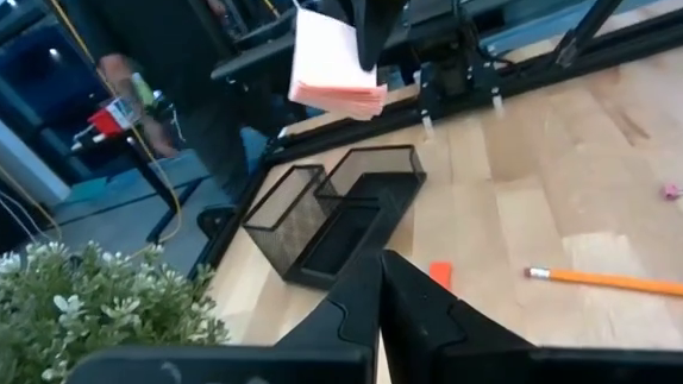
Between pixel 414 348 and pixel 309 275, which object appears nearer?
pixel 414 348

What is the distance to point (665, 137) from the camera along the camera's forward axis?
0.397 m

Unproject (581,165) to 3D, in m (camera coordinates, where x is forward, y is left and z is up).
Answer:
(0.414, -0.257, 0.028)

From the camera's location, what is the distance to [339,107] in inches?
12.48

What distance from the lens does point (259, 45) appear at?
1.047 m

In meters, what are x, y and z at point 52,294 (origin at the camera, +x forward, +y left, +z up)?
(0.226, 0.174, -0.062)

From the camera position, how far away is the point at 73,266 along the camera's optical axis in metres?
0.245

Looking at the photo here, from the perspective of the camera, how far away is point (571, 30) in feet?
1.758

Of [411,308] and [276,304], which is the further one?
[276,304]

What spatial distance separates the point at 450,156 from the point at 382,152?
0.308ft

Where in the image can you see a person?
(132, 100)

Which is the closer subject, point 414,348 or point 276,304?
point 414,348

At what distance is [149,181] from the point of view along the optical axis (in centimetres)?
268.0

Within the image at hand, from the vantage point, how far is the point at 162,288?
0.262 metres

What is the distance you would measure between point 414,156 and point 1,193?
13.846 ft

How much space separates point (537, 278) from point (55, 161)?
457.6cm

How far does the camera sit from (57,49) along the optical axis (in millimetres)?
3241

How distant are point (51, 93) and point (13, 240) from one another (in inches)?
53.32
